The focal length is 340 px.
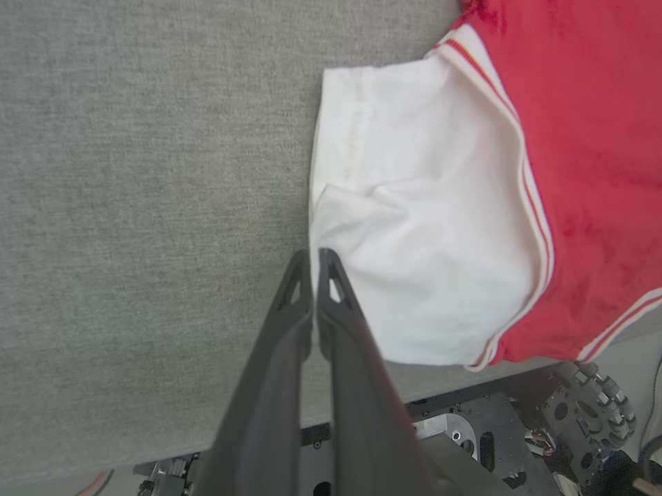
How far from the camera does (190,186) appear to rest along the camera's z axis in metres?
0.115

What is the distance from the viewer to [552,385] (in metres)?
0.463

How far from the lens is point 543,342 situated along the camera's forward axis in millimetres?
190

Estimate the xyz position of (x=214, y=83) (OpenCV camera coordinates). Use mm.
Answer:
(-41, -58, 112)

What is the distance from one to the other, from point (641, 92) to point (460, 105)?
0.404 feet

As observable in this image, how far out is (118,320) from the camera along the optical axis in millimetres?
116

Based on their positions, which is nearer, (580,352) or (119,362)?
(119,362)

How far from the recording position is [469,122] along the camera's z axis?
13.8cm

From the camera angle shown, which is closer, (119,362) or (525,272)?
(119,362)

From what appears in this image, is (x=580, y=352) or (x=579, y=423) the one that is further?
(x=579, y=423)

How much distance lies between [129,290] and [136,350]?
0.024 metres

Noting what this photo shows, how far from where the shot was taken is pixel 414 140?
0.137 meters

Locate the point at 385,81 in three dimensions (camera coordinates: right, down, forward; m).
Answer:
(0.020, -0.062, 0.124)

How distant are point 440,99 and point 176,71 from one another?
99mm

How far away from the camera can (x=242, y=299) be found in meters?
0.131

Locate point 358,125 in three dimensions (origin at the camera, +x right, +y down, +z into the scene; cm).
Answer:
(1.0, -4.7, 12.8)

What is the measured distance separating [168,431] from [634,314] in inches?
10.69

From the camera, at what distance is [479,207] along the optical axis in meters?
0.146

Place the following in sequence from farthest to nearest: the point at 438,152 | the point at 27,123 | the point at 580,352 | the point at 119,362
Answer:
the point at 580,352
the point at 438,152
the point at 119,362
the point at 27,123

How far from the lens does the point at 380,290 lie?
0.460 feet

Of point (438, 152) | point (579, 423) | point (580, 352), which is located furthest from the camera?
point (579, 423)

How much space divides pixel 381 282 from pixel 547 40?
13.6 centimetres

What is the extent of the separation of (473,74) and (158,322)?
150 mm
